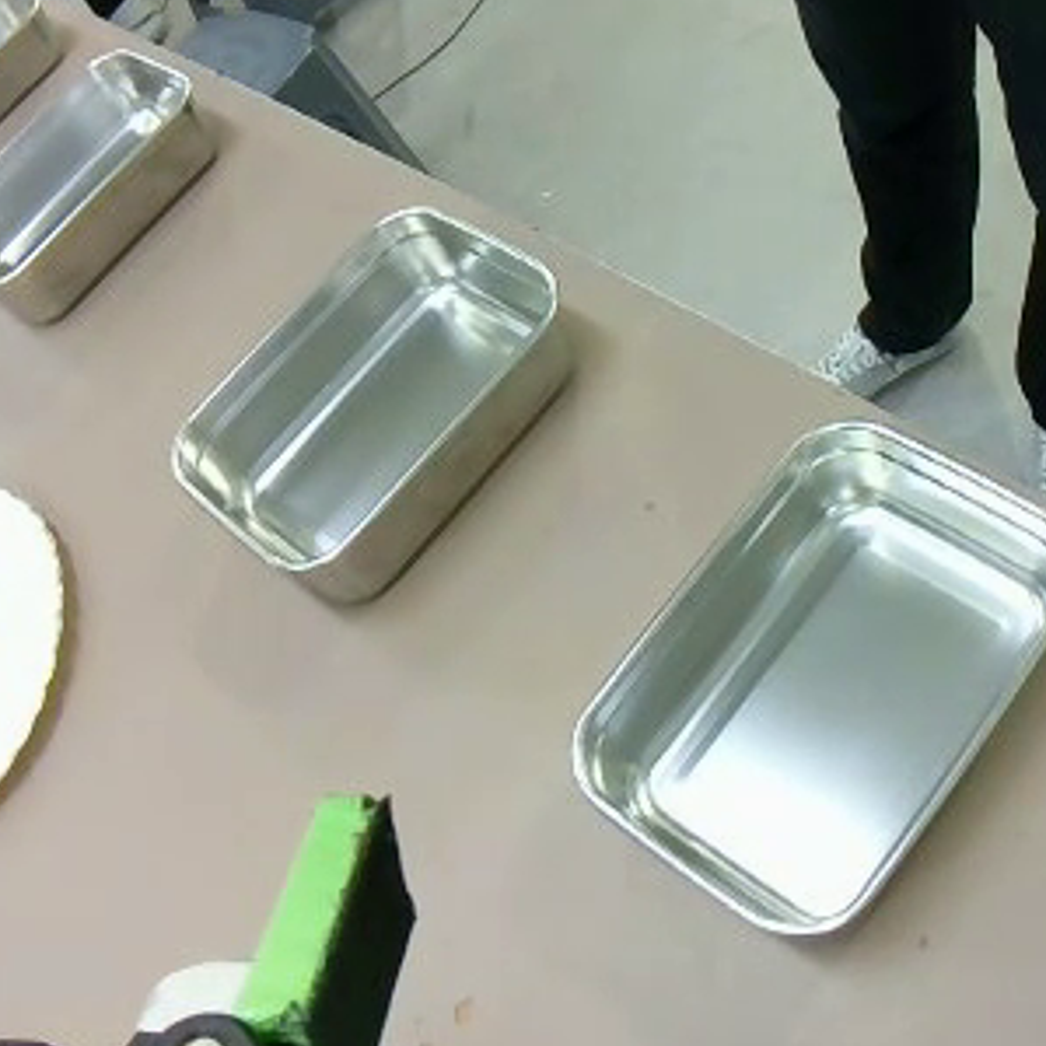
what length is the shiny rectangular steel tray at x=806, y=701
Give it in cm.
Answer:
approximately 19.0 centimeters
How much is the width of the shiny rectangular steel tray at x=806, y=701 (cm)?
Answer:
approximately 13.0 centimeters
